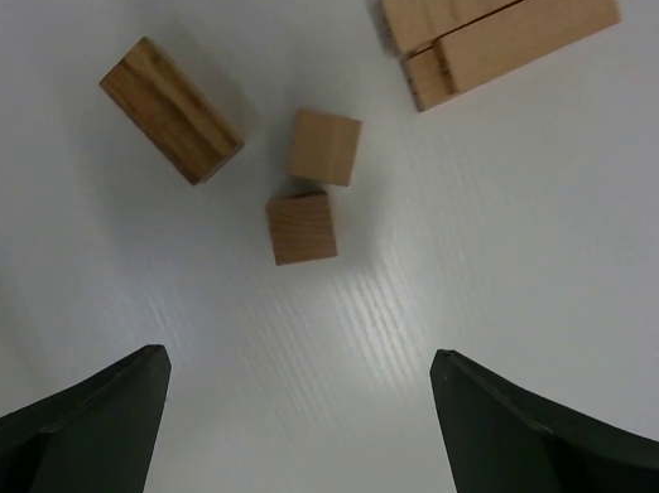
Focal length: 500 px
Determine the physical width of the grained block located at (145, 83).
Around 2.9cm.
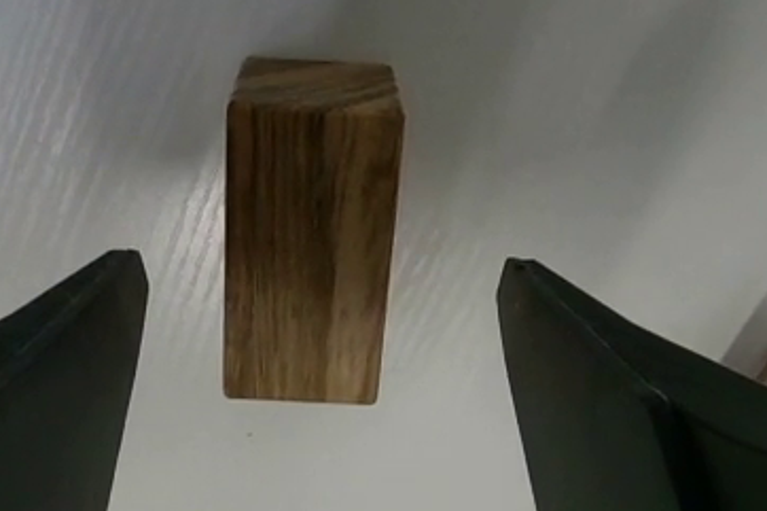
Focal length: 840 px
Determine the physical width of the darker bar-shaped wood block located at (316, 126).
Around 2.9cm.
